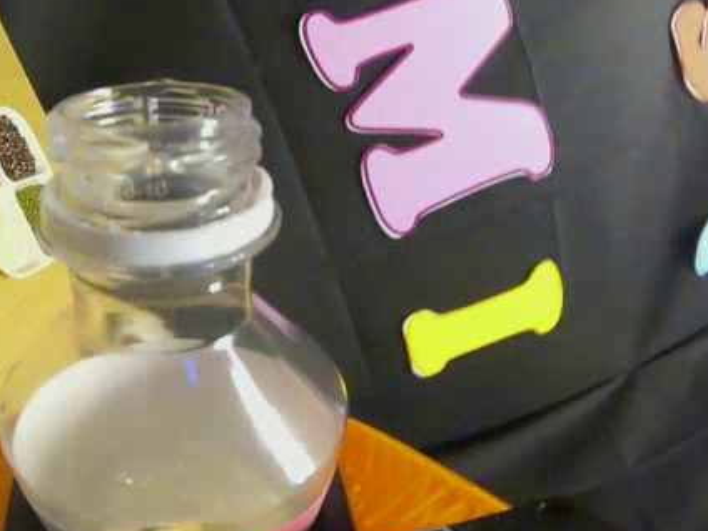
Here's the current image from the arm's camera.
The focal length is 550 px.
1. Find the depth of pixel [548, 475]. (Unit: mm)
951 millimeters.
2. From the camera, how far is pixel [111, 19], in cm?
54.1 centimeters.
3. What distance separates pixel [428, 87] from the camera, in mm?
673 millimeters.
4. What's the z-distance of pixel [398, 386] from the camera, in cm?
93.0 centimeters.
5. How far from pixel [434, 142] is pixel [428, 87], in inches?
3.3 inches.
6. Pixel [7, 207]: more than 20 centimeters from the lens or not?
Yes.
